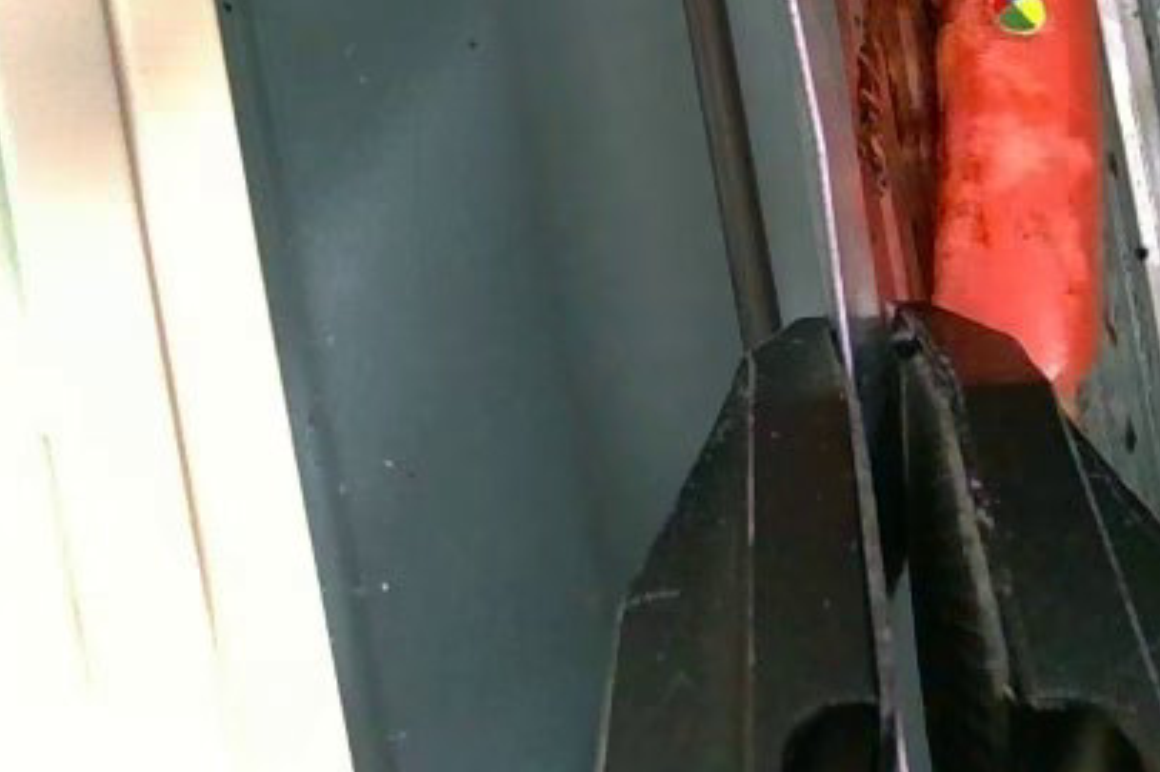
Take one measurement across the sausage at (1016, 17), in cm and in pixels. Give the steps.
True size ≈ 1.5 cm
Edges: (944, 17), (1092, 17)
Size in pixels = 1092 - 944 = 148 px
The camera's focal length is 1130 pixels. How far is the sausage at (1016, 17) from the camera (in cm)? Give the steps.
Distance from the camera = focal length · true size / size in pixels = 1130 · 1.5 / 148 = 11.5 cm
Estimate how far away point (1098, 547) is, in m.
0.065
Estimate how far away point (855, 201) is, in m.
0.101
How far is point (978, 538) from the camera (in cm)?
6.5
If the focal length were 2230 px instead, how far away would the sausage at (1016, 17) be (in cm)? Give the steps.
Distance from the camera = focal length · true size / size in pixels = 2230 · 1.5 / 148 = 22.6 cm
